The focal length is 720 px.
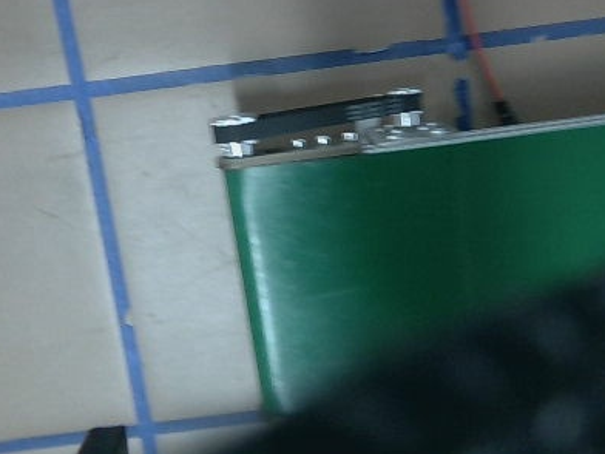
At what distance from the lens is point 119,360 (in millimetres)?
493

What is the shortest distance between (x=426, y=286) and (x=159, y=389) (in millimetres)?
206

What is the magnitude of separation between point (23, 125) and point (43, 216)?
0.061 m

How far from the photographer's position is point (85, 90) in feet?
1.454

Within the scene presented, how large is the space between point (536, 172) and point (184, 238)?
22.3 cm

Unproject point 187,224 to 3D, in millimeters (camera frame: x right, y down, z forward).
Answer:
(-75, -2, 469)

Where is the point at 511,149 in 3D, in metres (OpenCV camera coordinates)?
(0.114, -0.043, 0.393)

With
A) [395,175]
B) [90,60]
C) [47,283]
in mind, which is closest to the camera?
[395,175]

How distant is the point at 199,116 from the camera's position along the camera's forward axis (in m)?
0.450

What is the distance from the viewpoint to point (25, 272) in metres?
0.475

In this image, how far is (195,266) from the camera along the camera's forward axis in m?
0.477

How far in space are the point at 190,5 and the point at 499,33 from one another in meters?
0.193

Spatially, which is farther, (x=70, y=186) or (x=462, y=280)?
(x=70, y=186)

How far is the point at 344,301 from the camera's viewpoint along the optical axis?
0.414 metres

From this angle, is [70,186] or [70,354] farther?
[70,354]

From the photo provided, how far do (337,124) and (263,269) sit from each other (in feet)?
0.302

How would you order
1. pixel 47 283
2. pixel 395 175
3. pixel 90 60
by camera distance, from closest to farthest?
pixel 395 175
pixel 90 60
pixel 47 283

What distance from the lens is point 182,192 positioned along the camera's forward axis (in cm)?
46.3

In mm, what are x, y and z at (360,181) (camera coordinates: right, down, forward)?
(32, -25, 395)

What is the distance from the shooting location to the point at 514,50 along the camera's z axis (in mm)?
448

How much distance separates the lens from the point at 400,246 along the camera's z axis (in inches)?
15.99

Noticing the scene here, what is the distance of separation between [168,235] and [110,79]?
10.7 cm

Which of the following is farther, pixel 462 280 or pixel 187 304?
pixel 187 304
